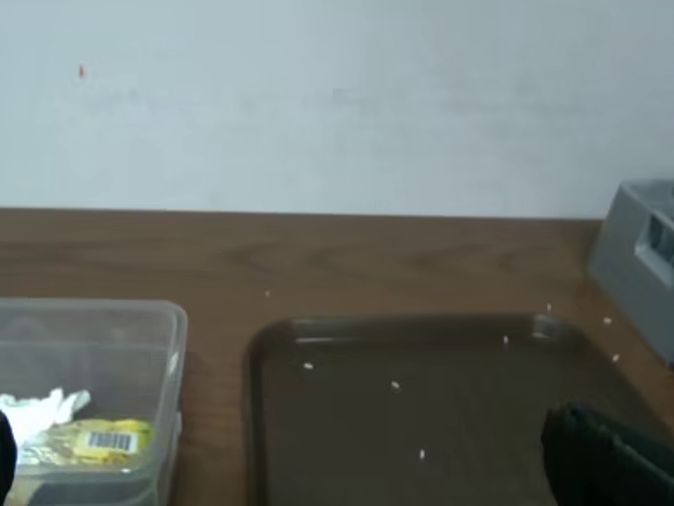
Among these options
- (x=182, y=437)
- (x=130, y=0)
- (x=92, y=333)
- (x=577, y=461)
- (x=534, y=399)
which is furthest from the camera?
(x=130, y=0)

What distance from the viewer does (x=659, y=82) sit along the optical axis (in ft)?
2.140

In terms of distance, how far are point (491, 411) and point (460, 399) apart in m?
0.024

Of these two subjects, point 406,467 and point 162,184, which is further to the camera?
point 162,184

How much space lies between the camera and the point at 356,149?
65.7cm

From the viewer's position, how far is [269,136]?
0.637m

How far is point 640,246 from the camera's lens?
0.554 metres

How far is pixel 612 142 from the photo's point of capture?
0.686m

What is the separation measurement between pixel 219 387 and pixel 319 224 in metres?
0.284

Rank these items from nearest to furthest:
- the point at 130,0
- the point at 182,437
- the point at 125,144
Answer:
the point at 182,437
the point at 130,0
the point at 125,144

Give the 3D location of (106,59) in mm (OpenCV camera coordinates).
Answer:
(-246, -206, 572)

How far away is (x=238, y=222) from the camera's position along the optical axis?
2.179 ft

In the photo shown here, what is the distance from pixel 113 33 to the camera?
1.836 ft

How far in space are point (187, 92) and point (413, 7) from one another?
25.4 centimetres

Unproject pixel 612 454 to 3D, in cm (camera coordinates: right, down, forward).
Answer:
(3.8, 2.8, 8.3)

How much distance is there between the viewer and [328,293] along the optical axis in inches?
21.90

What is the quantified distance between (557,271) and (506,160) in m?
0.145

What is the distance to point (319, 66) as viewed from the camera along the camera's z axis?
60.2cm

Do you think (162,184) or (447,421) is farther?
(162,184)

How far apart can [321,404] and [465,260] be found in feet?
0.894

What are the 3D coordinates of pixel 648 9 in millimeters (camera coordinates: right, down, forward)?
(323, -254, 608)

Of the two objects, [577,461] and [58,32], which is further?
[58,32]

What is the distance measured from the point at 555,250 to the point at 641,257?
0.125m
